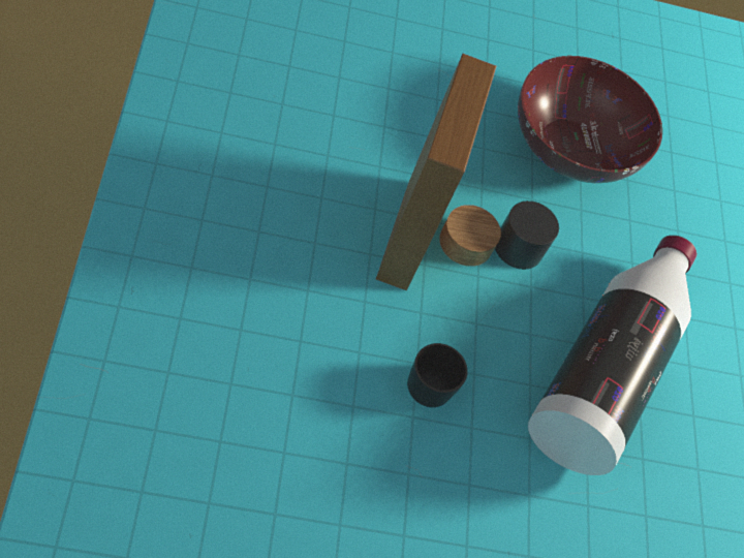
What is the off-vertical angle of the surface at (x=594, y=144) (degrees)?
~89°
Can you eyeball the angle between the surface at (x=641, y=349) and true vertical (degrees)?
~78°
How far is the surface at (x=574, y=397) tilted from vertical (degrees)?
~58°
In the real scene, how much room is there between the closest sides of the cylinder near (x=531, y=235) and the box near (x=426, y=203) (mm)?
~53 millimetres
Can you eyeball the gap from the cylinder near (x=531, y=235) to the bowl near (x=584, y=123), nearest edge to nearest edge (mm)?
~43 millimetres
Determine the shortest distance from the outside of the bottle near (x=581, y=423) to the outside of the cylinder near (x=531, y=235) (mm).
~52 millimetres
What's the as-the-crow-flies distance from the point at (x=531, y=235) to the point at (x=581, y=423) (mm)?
~165 millimetres
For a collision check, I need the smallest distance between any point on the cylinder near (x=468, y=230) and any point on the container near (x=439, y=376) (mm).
~92 millimetres
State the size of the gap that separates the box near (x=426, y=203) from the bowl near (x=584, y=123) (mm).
~75 millimetres
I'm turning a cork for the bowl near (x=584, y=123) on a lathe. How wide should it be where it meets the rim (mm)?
~119 millimetres
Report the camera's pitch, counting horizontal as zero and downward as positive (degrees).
~56°
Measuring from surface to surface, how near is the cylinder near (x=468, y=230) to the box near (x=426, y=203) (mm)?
~11 millimetres
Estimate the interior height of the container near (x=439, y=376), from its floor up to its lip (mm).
~23 millimetres
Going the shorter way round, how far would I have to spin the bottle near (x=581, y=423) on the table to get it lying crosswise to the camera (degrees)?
~58°
